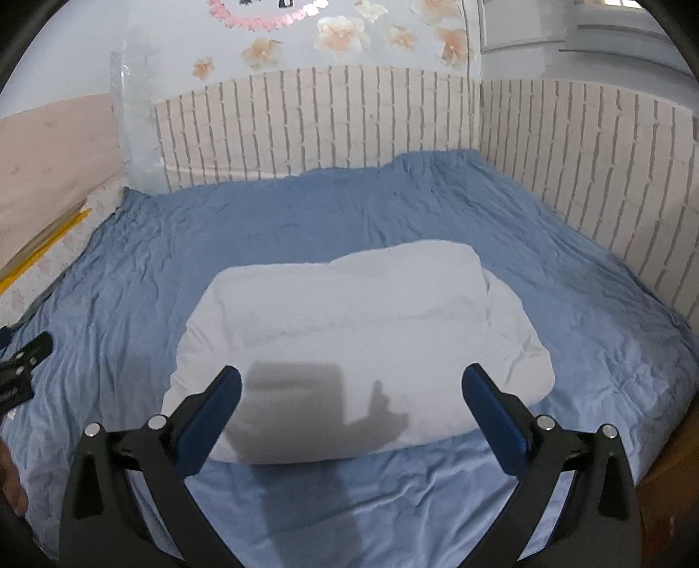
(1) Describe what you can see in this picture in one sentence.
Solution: A white piece of fabric lies on a wrinkled blue sheet between two gripper fingers, with striped panels and flower decorations on the wall behind.
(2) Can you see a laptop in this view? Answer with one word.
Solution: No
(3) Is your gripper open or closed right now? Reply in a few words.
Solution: It is open.
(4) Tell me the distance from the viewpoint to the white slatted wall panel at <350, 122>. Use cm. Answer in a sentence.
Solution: The depth is 118.5cm.
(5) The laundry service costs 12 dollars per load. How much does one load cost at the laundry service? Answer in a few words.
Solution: 12 dollars
